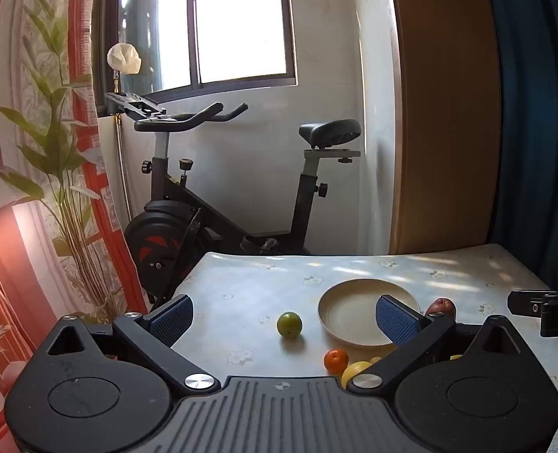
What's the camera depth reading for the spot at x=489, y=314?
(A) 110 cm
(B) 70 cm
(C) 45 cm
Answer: (C)
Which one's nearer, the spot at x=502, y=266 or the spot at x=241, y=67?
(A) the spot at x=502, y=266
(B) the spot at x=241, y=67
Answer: (A)
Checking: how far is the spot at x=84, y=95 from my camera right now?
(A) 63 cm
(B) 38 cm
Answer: (A)
